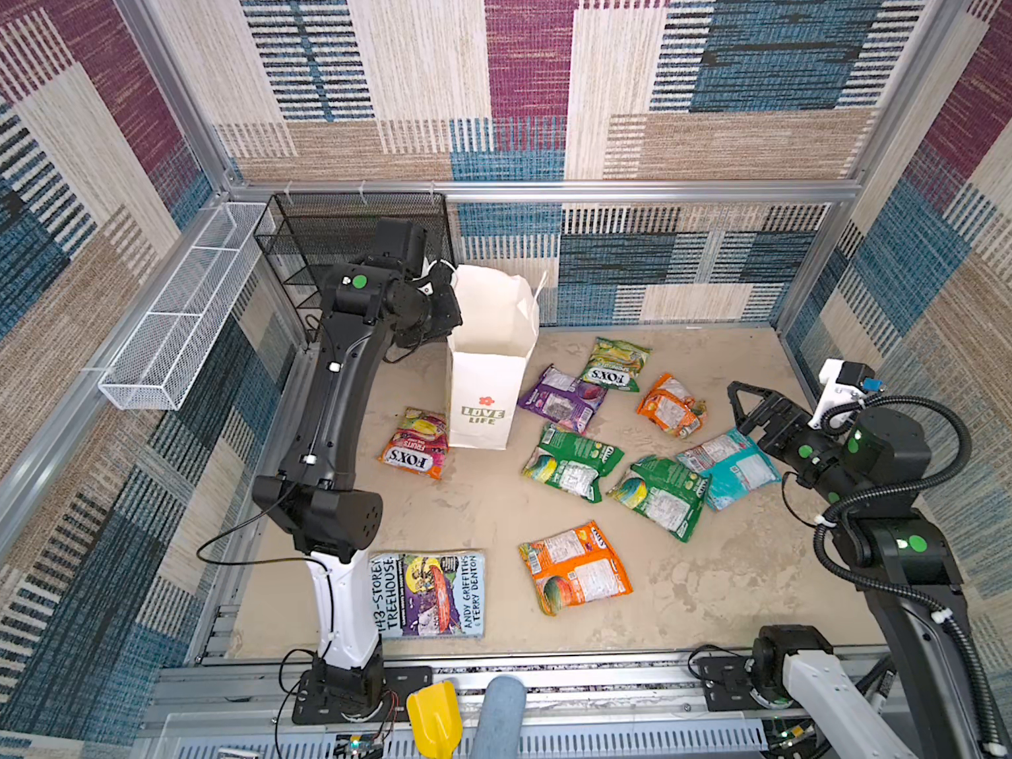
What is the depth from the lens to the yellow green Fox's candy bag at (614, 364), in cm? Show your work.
Actual size ~ 11.7 cm
Opposite edges: (590, 356), (639, 372)
Apparent size = sqrt((639 - 590)**2 + (372 - 356)**2) = 52 px
Focal length ~ 500 px
Distance = focal length * actual size / apparent size = 500 * 11.7 / 52 = 112.5 cm
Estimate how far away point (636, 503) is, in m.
0.927
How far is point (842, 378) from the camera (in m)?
0.604
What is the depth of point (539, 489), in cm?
95.4
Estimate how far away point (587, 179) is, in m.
0.985
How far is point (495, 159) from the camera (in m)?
0.945
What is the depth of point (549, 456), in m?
0.989
